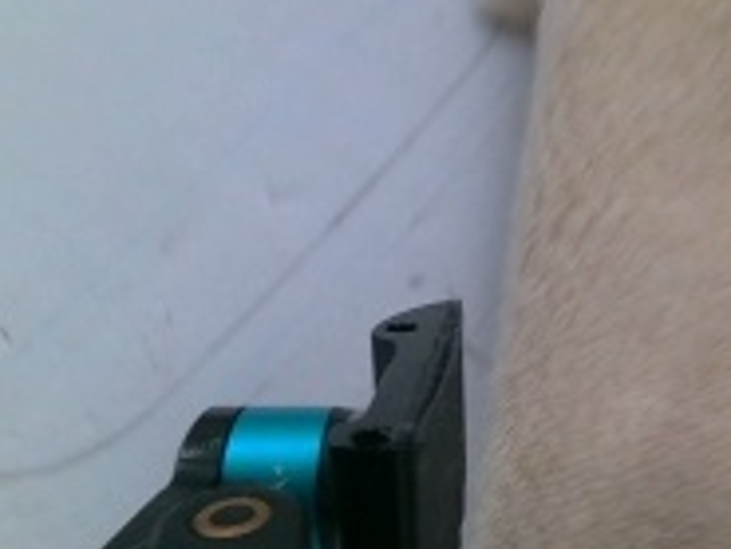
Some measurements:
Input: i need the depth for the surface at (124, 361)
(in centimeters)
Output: 14.3
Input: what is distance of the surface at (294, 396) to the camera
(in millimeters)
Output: 137
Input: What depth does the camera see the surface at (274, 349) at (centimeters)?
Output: 14.2
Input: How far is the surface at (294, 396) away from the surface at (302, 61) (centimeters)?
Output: 7.0
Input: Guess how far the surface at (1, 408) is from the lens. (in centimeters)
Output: 14.1
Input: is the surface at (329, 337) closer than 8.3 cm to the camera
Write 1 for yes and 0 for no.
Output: 0
